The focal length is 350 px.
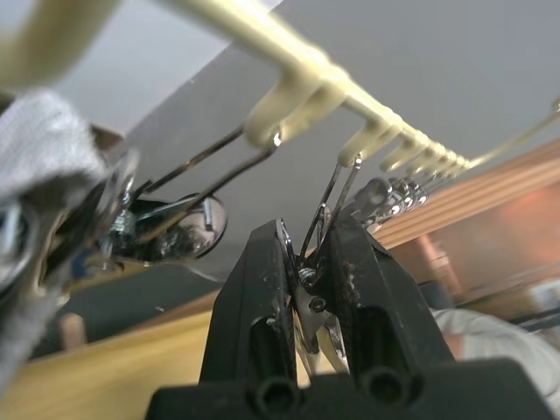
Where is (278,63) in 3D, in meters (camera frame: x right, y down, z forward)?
(-0.001, -0.035, 0.086)

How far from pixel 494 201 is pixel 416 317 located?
1.406ft

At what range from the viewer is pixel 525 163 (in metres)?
0.398

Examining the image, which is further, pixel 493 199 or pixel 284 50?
pixel 493 199

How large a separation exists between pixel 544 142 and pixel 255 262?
45.0 cm

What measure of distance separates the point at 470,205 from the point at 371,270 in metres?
0.419

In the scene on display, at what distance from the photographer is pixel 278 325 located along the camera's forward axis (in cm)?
6.6

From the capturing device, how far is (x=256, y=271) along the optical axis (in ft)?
0.253

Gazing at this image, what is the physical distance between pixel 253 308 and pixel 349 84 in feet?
0.221

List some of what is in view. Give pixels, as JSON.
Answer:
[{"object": "clip", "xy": [323, 211]}]

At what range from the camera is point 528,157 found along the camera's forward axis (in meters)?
0.398

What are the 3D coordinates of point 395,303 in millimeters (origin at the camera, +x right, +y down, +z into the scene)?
(22, 19, 66)

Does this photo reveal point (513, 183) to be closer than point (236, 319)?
No

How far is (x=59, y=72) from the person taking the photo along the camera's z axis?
0.201ft

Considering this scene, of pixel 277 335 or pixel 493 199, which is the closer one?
pixel 277 335

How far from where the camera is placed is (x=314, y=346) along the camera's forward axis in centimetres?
9.0

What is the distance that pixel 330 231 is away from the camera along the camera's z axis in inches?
3.45

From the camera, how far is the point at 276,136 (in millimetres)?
103
